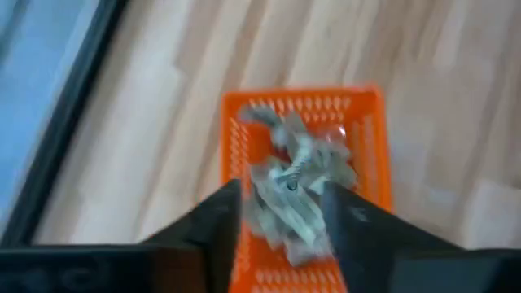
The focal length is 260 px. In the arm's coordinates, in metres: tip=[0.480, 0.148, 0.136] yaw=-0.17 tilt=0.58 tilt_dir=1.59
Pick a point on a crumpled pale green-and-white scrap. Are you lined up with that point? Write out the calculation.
Crumpled pale green-and-white scrap: pixel (284, 220)
Going straight down, the gripper lands at: (292, 200)
Gap right in the picture ≈ -0.007 m
Gap up in the picture ≈ -0.014 m
Picture right, in the arm's axes = (cos(yaw), sin(yaw)) = (cos(-0.17), sin(-0.17)) = (0.986, -0.169)
Picture up, in the arm's axes = (-sin(yaw), cos(yaw)) = (0.169, 0.986)
Move = gap right * picture right + gap up * picture up = -0.007 * (0.986, -0.169) + (-0.014) * (0.169, 0.986) = (-0.009, -0.013) m
Goal = tip + move = (0.480, 0.148) + (-0.009, -0.013) = (0.471, 0.135) m
Length of the move = sqrt((-0.009)^2 + (-0.013)^2) = 0.016 m
Lined up (within 0.02 m)? 0.016 < 0.02, so yes
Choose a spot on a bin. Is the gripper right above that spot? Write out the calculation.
Bin: pixel (232, 139)
Going straight down, the gripper lands at: (292, 200)
Gap right in the picture ≈ -0.042 m
Gap up in the picture ≈ 0.045 m
Picture right, in the arm's axes = (cos(yaw), sin(yaw)) = (cos(-0.17), sin(-0.17)) = (0.986, -0.169)
Picture up, in the arm's axes = (-sin(yaw), cos(yaw)) = (0.169, 0.986)
Move = gap right * picture right + gap up * picture up = -0.042 * (0.986, -0.169) + 0.045 * (0.169, 0.986) = (-0.034, 0.051) m
Goal = tip + move = (0.480, 0.148) + (-0.034, 0.051) = (0.446, 0.199) m
Length of the move = sqrt((-0.034)^2 + 0.051^2) = 0.061 m
Lined up (within 0.02 m)? 0.061 >= 0.02, so no
